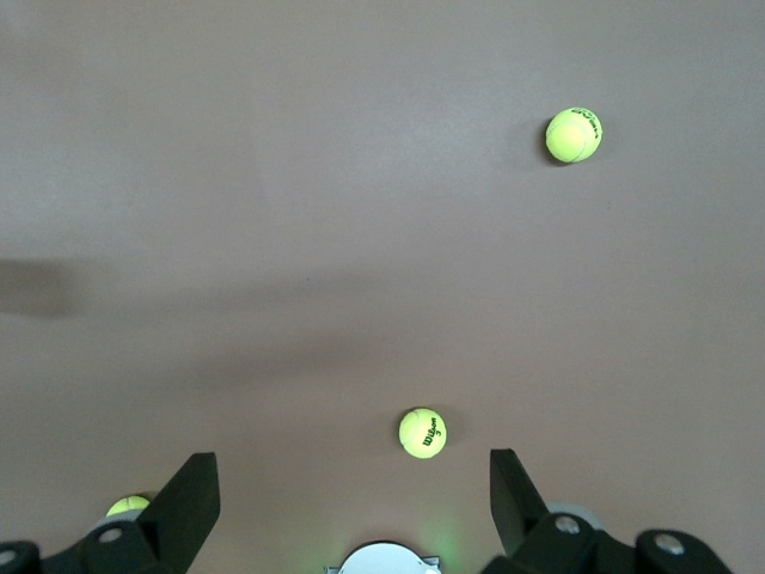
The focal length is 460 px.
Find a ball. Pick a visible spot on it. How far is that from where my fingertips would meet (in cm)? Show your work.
Where the fingertips would meet: at (355, 457), depth ≈ 16.4 cm
Ball: at (575, 130), depth ≈ 56.0 cm
Forward = object depth - fingertip depth = 56.0 - 16.4 = 39.6 cm
Right of the fingertips ≈ 24.2 cm
Down from the fingertips ≈ -25.2 cm
Straight-line distance = √(forward² + right² + down²) = √(39.6² + 24.2² + (-25.2)²) = 52.8 cm
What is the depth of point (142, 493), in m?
0.725
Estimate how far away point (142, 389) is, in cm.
69.0
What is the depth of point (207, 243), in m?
0.645
